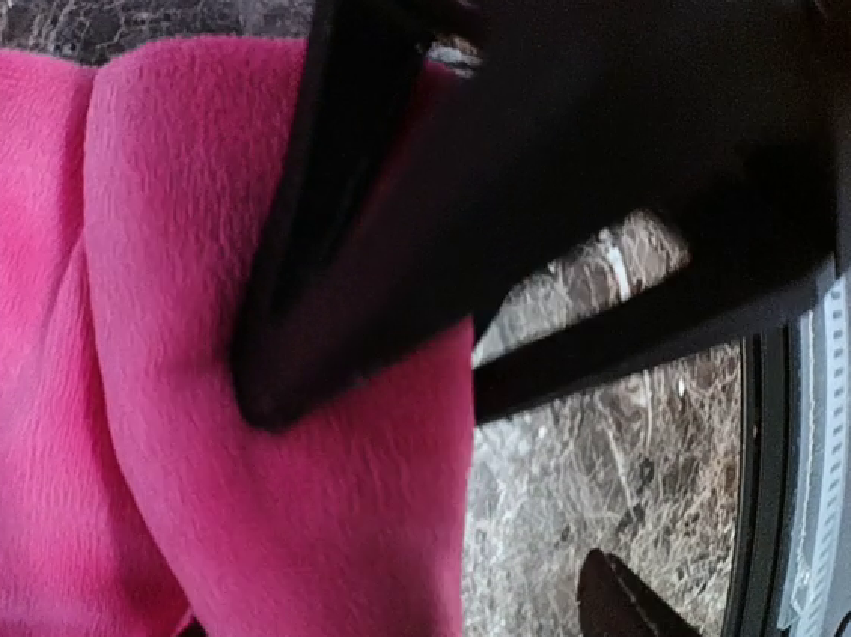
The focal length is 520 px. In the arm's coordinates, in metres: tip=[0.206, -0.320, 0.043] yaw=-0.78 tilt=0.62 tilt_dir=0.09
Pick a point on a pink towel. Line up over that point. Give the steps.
Pink towel: pixel (122, 509)
Going straight down, the gripper lands at: (379, 531)
Offset right in the picture ≈ -0.058 m
Offset up in the picture ≈ 0.017 m
Picture right, in the arm's axes = (cos(yaw), sin(yaw)) = (cos(-0.78), sin(-0.78)) = (0.711, -0.703)
Picture up, in the arm's axes = (-sin(yaw), cos(yaw)) = (0.703, 0.711)
Move = offset right × picture right + offset up × picture up = -0.058 × (0.711, -0.703) + 0.017 × (0.703, 0.711) = (-0.029, 0.053) m
Goal = tip + move = (0.206, -0.320) + (-0.029, 0.053) = (0.177, -0.267) m
Distance to move = √((-0.029)² + 0.053²) = 0.060 m
Lined up to begin with (within 0.02 m)? 0.060 ≥ 0.02, so no
